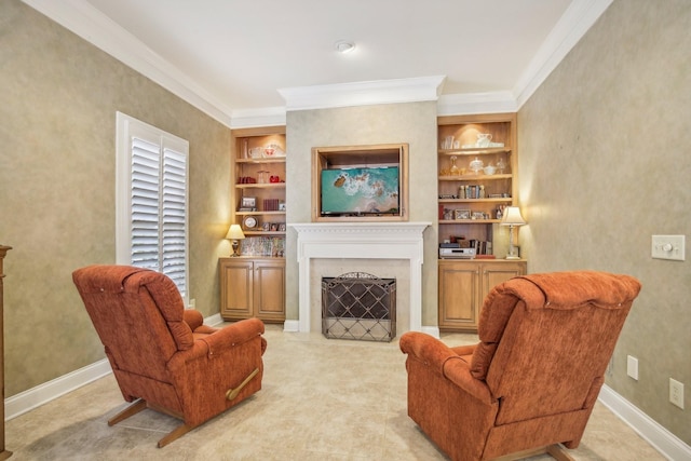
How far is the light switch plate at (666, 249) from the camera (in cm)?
183.5
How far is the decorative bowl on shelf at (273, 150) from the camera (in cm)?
497.7
